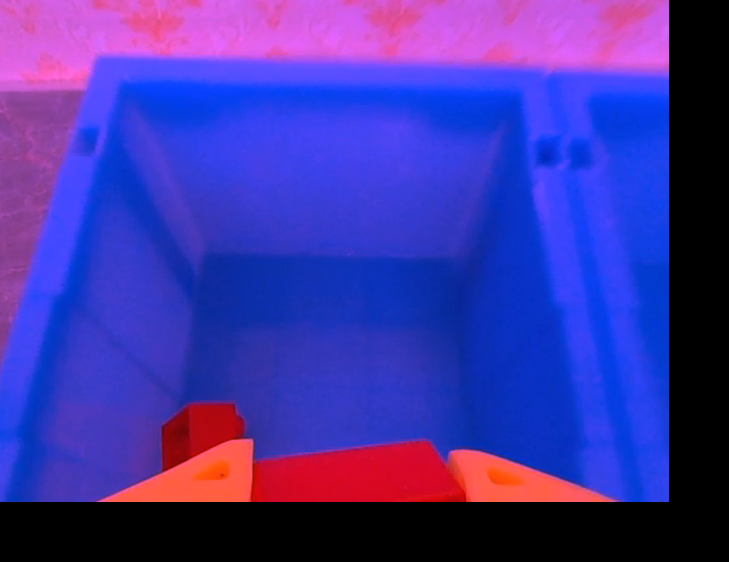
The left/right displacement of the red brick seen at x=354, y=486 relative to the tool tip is 0.1 centimetres left.
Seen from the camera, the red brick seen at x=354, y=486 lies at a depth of 7.5 centimetres.
